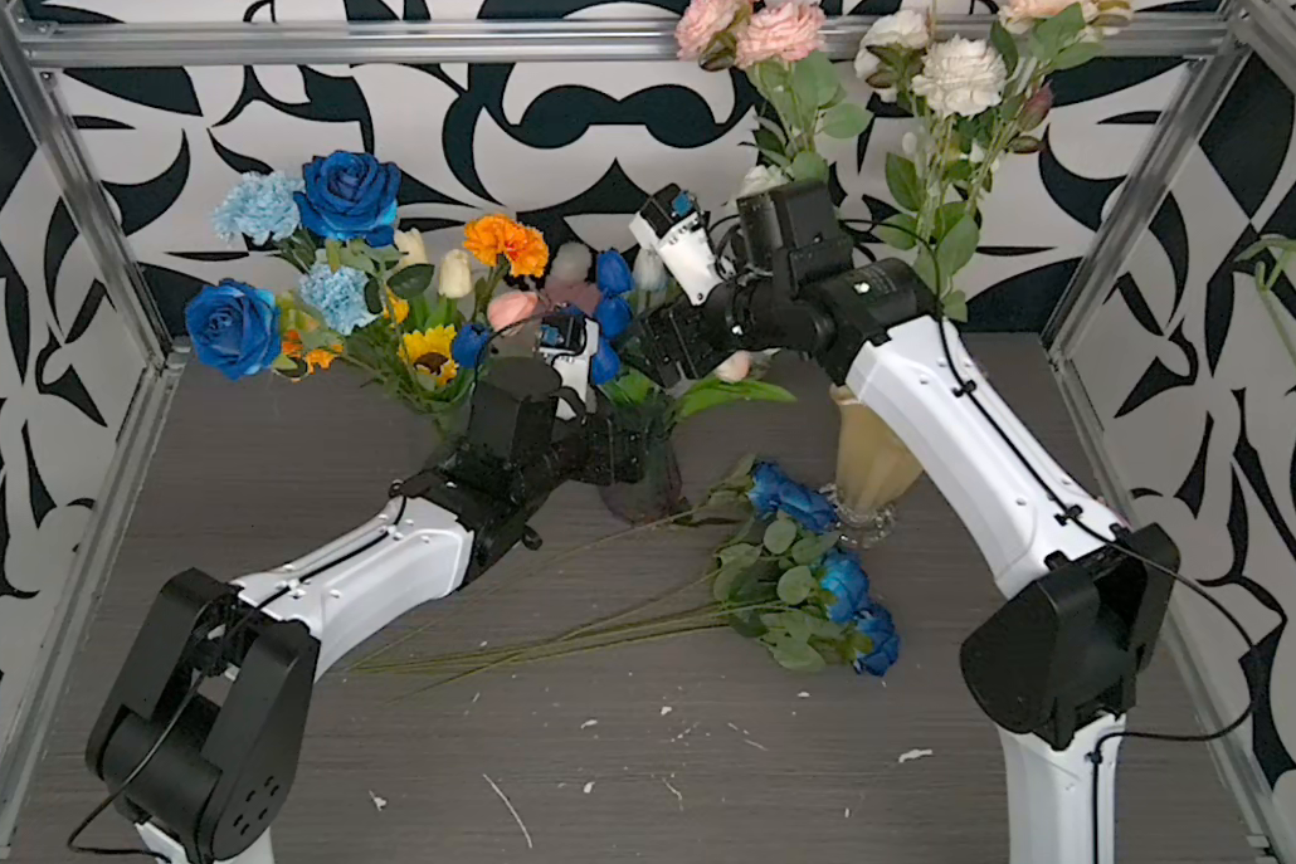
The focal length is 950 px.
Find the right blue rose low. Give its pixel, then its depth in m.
(842, 638), 0.932 m
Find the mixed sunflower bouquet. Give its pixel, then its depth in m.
(320, 263), 0.668 m
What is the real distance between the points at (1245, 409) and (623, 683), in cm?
67.9
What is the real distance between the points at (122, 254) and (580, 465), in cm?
68.4
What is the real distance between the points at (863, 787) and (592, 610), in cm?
30.6
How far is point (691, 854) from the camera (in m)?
0.840
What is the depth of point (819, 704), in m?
0.930
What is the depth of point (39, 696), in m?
0.976
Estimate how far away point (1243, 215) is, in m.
0.956
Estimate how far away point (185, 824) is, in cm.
47.6
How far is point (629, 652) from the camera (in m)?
0.951
